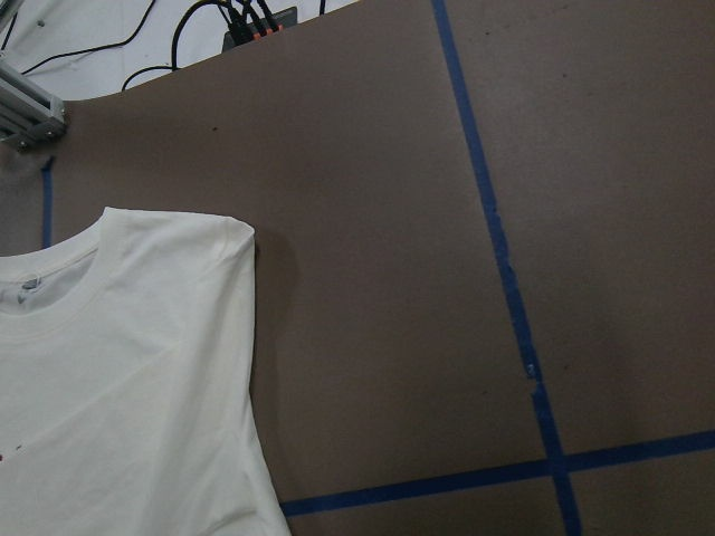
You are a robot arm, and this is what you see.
Q1. depth from camera for the spot at pixel (299, 77)
Answer in a sentence.
A1. Seen from the camera, the spot at pixel (299, 77) lies at a depth of 18.0 inches.

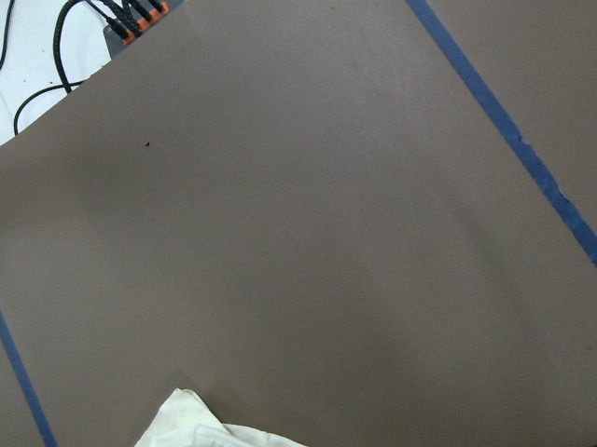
Q2. depth from camera for the spot at pixel (239, 152)
Answer in a sentence.
A2. Seen from the camera, the spot at pixel (239, 152) lies at a depth of 12.3 inches.

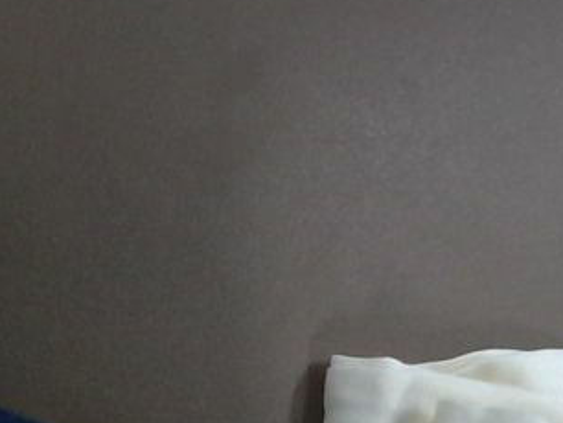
Q3. depth from camera for the spot at pixel (107, 2)
Answer in a sentence.
A3. Seen from the camera, the spot at pixel (107, 2) lies at a depth of 7.0 inches.

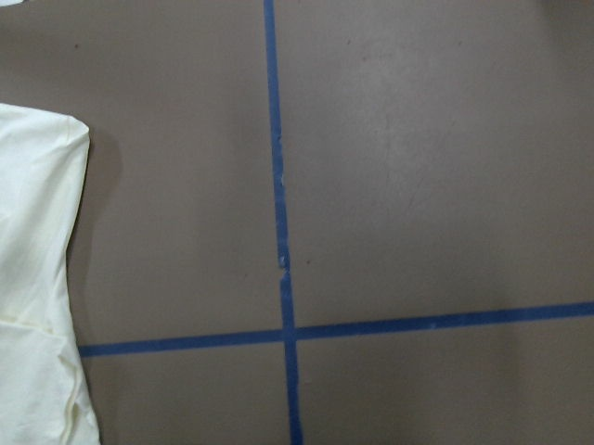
Q4. depth from camera for the spot at pixel (581, 254)
Answer in a sentence.
A4. Seen from the camera, the spot at pixel (581, 254) lies at a depth of 12.8 inches.

